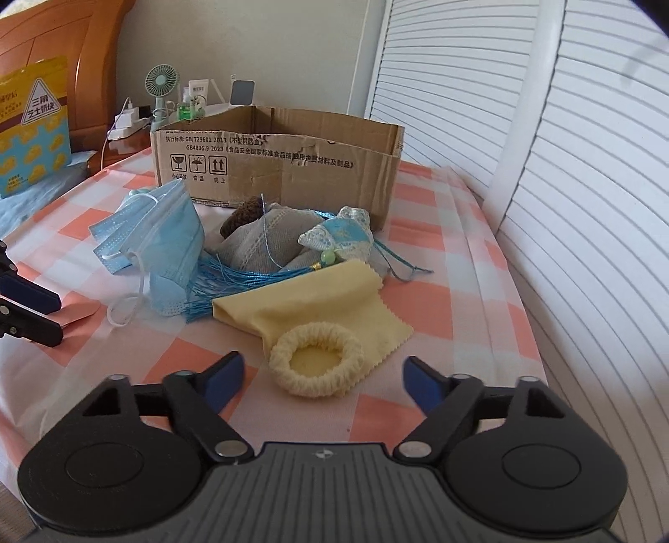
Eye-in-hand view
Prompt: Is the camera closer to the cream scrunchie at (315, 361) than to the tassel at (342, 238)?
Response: Yes

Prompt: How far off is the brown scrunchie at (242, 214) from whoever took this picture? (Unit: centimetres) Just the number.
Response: 23.3

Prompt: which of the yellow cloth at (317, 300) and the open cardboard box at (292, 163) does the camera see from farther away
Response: open cardboard box

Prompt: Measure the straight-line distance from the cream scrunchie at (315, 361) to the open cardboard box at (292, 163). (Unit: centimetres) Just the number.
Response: 17.9

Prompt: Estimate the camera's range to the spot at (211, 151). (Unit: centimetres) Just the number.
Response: 26.4

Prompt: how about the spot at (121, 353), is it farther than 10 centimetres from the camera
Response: Yes

